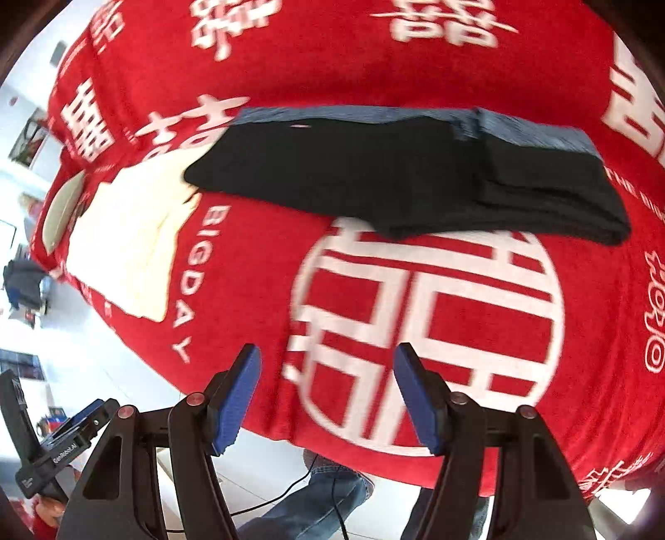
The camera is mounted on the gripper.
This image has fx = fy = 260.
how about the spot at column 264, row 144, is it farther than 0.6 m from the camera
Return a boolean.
False
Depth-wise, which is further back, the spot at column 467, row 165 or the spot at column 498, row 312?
spot at column 467, row 165
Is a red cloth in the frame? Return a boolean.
True
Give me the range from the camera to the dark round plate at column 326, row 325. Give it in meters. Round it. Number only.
Can't see any dark round plate.
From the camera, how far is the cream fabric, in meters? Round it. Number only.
0.34
